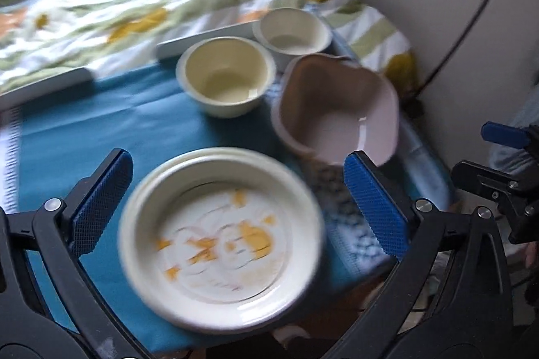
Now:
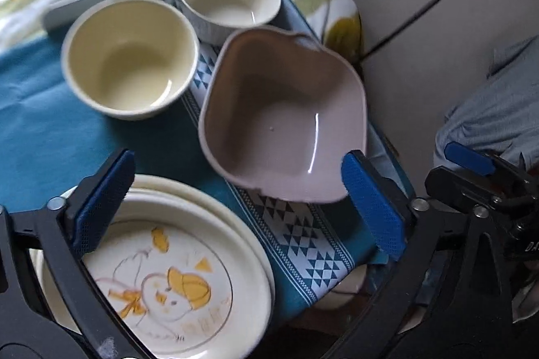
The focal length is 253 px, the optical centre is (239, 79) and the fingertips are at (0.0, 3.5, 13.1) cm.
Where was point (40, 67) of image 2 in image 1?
[152, 85]
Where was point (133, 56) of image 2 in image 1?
[224, 78]
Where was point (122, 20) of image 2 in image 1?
[218, 52]
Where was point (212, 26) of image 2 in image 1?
[282, 55]
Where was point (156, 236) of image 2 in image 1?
[237, 193]
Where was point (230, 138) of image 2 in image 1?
[297, 133]
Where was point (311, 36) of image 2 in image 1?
[352, 59]
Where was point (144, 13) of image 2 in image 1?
[234, 47]
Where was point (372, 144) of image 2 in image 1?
[407, 140]
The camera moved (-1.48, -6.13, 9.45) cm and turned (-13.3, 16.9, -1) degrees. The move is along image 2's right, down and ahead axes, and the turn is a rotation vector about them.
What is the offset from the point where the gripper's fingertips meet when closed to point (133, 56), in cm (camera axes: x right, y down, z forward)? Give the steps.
Match in image 1: (224, 78)
Lens distortion: small
Without the rotation = (224, 78) rotated by (13.3, -16.9, 1) degrees = (144, 15)
Shift in y = 15 - 56 = -41 px
Pixels from centre = 15 - 79 = -64 px
Depth = (focal length * move down - pixels from centre * move ahead) / shift = (253 * (-6.13) - (-64) * 9.45) / (-41) = (-1550.89 - (-604.8)) / (-41) = -946.09 / (-41) = 23.1 cm
Right of the camera: about -10.3 cm
Down from the camera: about -2.2 cm
From the fingertips = (right, down, depth) - fingertips = (-10.3, -2.2, 23.1) - (0.0, 3.5, 13.1) = (-10.3, -5.7, 10.0) cm
If I closed now, would that point be between the fingertips? no
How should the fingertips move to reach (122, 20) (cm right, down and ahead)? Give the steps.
Match in image 1: (218, 52)
Lens distortion: too large to triangulate
Depth by eye: about 22.0 cm
Right of the camera: about -11.3 cm
Down from the camera: about -5.7 cm
From the fingertips = (right, down, depth) - fingertips = (-11.3, -5.7, 22.0) - (0.0, 3.5, 13.1) = (-11.3, -9.2, 8.9) cm
If I closed now, would that point be between the fingertips? no
